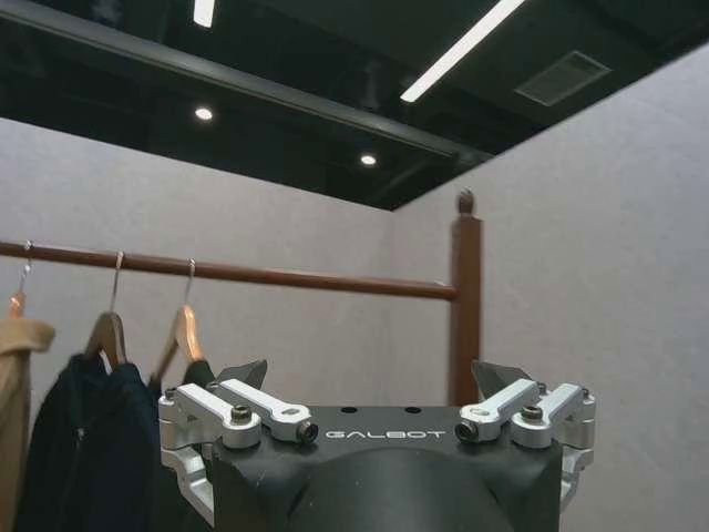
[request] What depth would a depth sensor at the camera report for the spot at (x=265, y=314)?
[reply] The distance from the camera to the spot at (x=265, y=314) comes out to 1115 millimetres.
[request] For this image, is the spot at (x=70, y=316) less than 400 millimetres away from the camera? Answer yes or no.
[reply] no
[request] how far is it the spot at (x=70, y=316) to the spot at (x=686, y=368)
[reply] distance from the spot at (x=70, y=316) to the spot at (x=686, y=368) is roughly 1275 millimetres
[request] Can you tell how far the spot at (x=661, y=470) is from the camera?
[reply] In this image, the depth of the spot at (x=661, y=470) is roughly 659 millimetres.
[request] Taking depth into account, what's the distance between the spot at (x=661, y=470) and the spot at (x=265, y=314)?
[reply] The Euclidean distance from the spot at (x=661, y=470) to the spot at (x=265, y=314) measures 932 millimetres.
